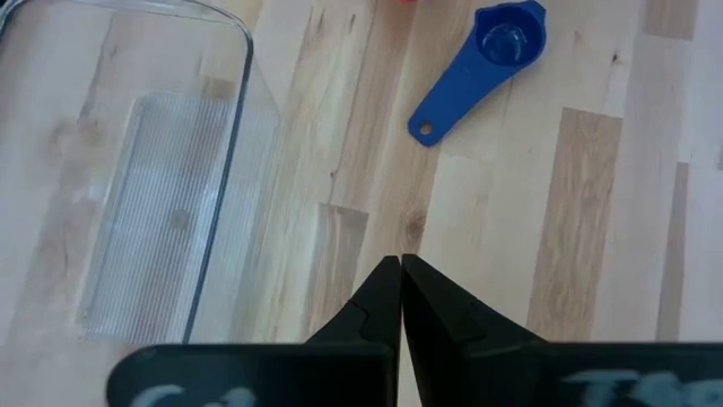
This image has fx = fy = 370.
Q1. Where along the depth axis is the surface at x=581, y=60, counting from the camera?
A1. 29.0 centimetres

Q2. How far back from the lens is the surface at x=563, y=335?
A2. 26.4 centimetres

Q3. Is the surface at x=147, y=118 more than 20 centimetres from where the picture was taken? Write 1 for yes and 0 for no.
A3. 1

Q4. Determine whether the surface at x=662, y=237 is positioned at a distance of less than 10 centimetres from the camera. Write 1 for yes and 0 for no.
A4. 0

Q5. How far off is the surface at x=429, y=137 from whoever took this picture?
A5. 28.4 centimetres

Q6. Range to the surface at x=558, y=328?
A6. 26.5 centimetres

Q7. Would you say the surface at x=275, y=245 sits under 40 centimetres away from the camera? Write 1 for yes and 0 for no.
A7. 1

